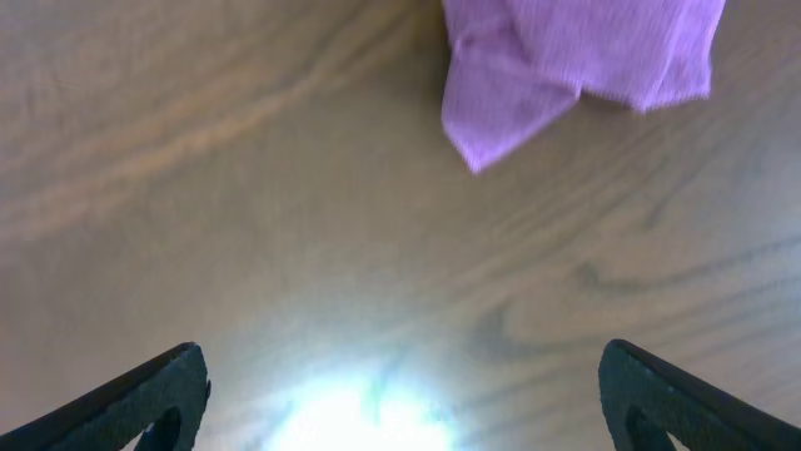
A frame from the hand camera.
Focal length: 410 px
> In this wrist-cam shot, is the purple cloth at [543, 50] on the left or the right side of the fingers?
right
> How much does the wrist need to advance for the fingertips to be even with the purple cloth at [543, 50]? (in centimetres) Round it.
20
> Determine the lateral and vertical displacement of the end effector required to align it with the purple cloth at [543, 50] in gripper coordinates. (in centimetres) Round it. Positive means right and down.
9, -6
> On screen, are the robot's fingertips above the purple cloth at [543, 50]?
no
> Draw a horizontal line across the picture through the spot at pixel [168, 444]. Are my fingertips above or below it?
above
